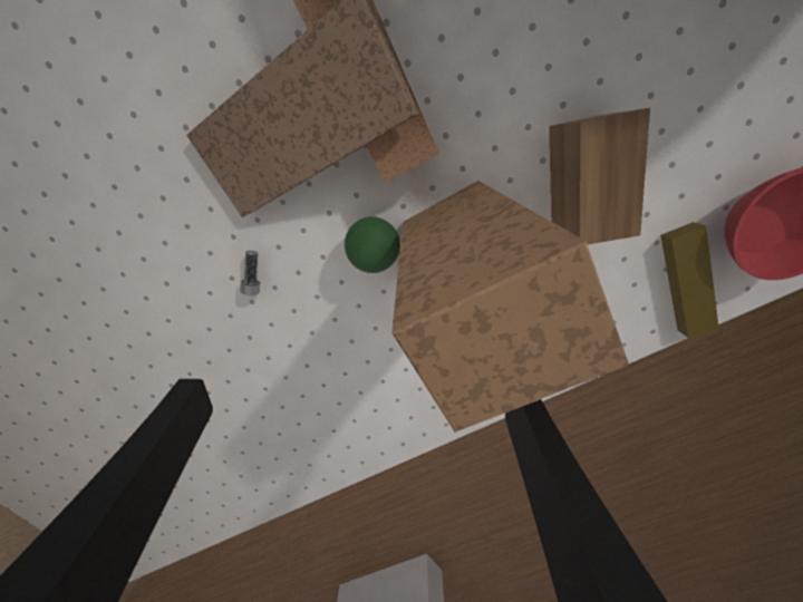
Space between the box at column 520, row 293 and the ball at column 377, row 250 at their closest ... 0.4cm
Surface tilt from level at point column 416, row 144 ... 0 degrees
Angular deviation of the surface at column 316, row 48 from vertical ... 73 degrees
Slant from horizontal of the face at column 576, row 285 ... 0 degrees
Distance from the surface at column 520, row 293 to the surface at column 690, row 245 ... 20.0cm
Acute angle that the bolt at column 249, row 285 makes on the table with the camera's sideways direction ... 78 degrees
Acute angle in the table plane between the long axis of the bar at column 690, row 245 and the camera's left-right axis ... 65 degrees
